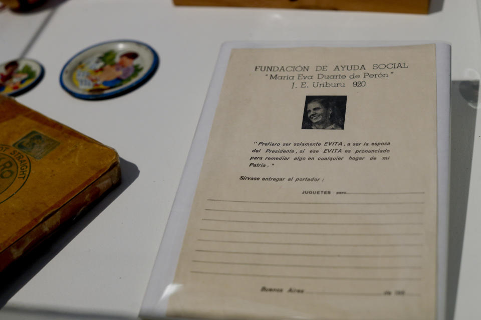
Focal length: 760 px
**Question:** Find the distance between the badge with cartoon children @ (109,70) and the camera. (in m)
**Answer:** 0.527 metres

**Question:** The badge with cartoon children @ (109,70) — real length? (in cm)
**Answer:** 7.0 centimetres

